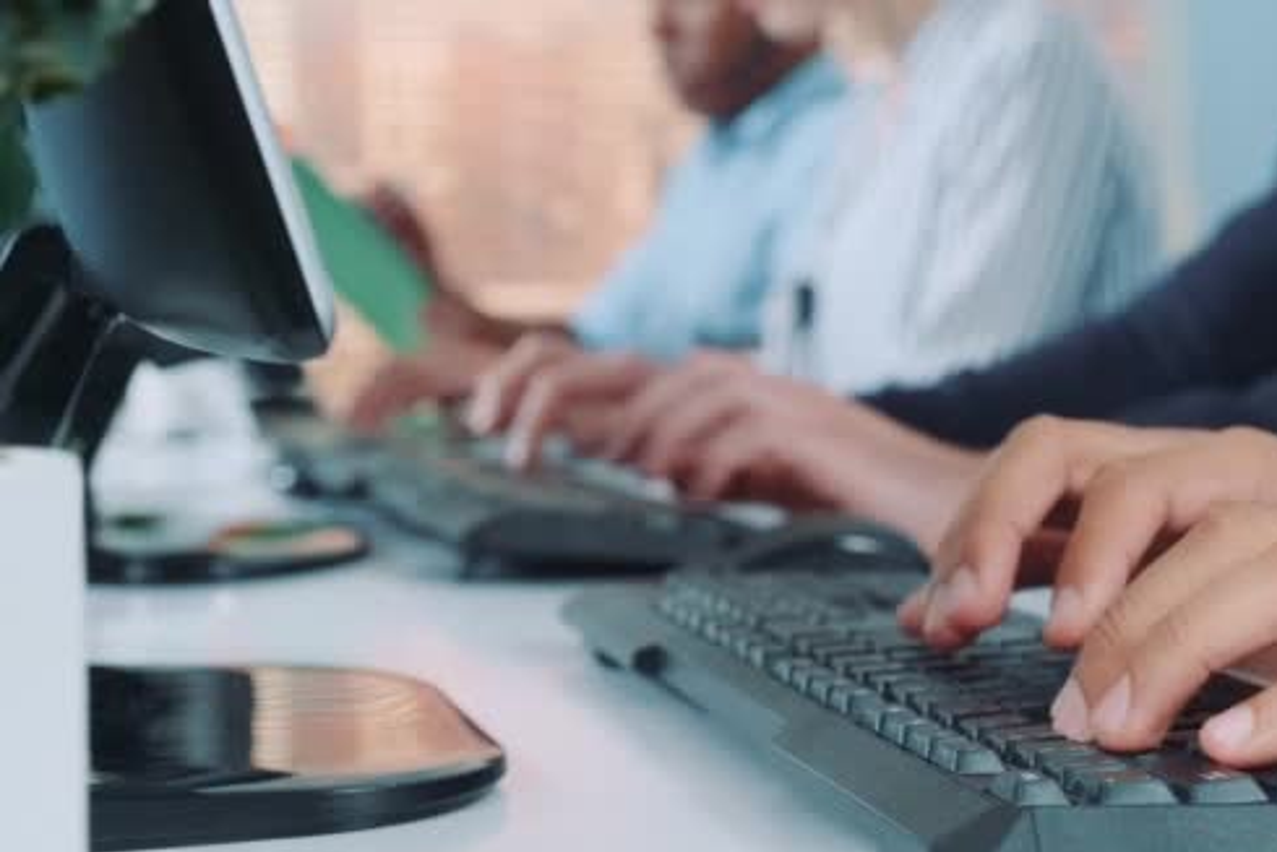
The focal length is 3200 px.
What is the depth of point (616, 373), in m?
2.261
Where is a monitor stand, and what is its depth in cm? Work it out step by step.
Pixel: (272, 756)
Edges: (95, 762), (501, 751)
Size in pixels = sqrt((501 - 95)^2 + (762 - 751)^2) = 406 px
Real size ≈ 14.8 cm
Distance = focal length * real size / size in pixels = 3200 * 14.8 / 406 = 116.7 cm
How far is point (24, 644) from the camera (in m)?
0.940
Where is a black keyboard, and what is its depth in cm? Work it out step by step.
Pixel: (499, 504)
Edges: (269, 436), (728, 551)
Size in pixels = sqrt((728 - 269)^2 + (551 - 436)^2) = 473 px
Real size ≈ 27.2 cm
Distance = focal length * real size / size in pixels = 3200 * 27.2 / 473 = 184.0 cm
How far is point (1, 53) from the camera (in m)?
0.916
